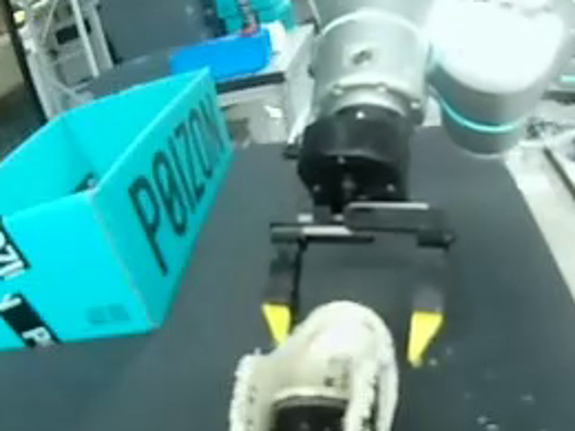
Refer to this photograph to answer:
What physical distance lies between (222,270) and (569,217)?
1.636 meters

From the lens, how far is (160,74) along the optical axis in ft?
4.887

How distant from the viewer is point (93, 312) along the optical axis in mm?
425

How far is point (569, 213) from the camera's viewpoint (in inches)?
64.85

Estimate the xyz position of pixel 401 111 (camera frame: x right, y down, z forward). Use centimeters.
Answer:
(8.5, -8.3, 34.9)

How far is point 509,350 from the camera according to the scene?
324 mm

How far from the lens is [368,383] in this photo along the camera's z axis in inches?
8.16

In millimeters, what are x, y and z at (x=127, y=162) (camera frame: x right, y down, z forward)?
(-149, -54, 419)

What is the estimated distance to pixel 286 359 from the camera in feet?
0.916

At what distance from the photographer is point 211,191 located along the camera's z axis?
2.103ft

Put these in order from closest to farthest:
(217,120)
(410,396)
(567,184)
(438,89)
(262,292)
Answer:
(410,396), (438,89), (262,292), (217,120), (567,184)

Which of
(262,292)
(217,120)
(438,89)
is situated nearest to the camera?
(438,89)

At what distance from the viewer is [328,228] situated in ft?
1.152

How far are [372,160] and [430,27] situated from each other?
18.3cm

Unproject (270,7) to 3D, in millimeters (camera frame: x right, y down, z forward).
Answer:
(-85, -861, 1793)

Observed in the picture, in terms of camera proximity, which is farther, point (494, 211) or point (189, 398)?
point (494, 211)

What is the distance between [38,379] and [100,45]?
375.8 centimetres

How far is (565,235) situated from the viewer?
5.055ft

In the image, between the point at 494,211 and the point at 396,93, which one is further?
the point at 494,211

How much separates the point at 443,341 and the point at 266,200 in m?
0.326

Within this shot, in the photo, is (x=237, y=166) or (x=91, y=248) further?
(x=237, y=166)

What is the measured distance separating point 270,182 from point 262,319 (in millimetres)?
272

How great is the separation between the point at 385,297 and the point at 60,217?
29.4 cm
